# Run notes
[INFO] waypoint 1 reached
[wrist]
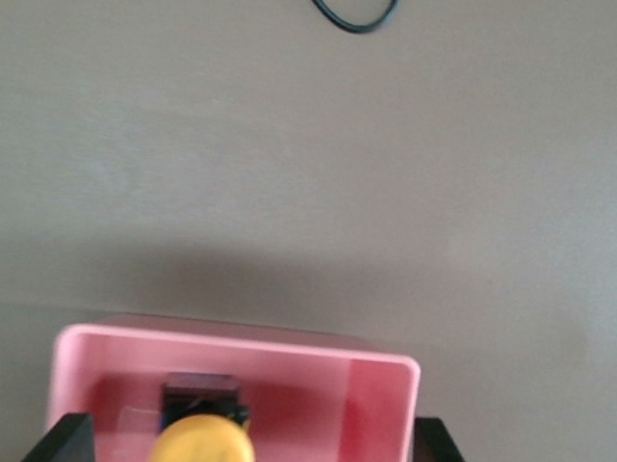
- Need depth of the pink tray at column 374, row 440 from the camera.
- I'd estimate 25.6 cm.
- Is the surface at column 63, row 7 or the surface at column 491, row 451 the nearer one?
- The surface at column 63, row 7 is closer to the camera.
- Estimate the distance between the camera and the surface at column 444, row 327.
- I'd say 30.7 cm.
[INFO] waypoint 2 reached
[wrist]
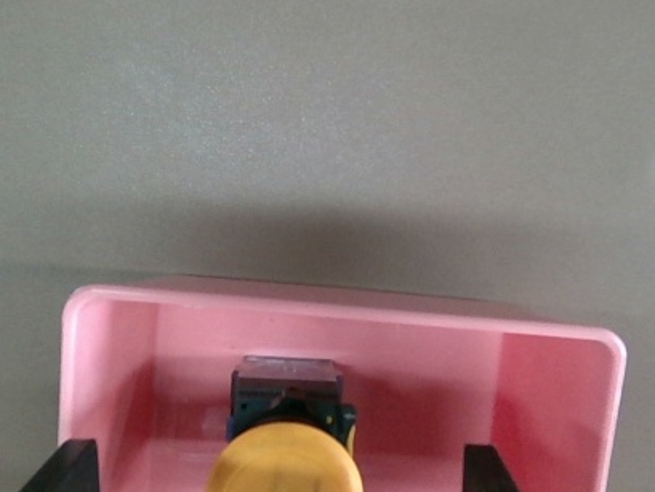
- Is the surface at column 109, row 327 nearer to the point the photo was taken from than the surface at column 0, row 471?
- Yep.
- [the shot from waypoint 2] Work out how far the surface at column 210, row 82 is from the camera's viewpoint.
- It's 21.8 cm away.
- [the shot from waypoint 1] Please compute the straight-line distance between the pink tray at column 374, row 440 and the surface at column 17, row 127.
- It comes to 22.9 cm.
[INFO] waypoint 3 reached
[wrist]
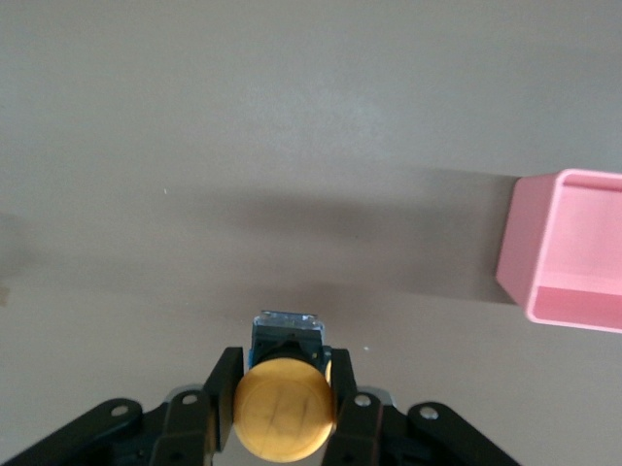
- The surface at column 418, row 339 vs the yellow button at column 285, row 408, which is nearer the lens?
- Closer: the yellow button at column 285, row 408
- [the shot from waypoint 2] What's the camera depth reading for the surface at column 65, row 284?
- Roughly 22.2 cm from the viewpoint.
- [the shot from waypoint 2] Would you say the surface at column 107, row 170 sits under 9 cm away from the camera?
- Nope.
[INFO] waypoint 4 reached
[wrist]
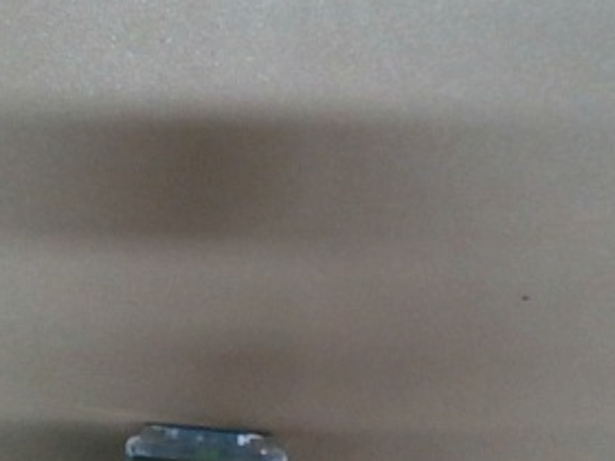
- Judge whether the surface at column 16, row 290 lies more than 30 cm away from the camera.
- Nope.
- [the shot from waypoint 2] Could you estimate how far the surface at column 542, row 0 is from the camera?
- It's roughly 22.2 cm from the lens.
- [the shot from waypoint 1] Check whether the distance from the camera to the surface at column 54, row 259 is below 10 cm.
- Nope.
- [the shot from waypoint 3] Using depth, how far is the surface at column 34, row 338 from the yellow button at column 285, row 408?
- That's roughly 34.3 cm.
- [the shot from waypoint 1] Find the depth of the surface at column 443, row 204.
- 30.6 cm from the camera.
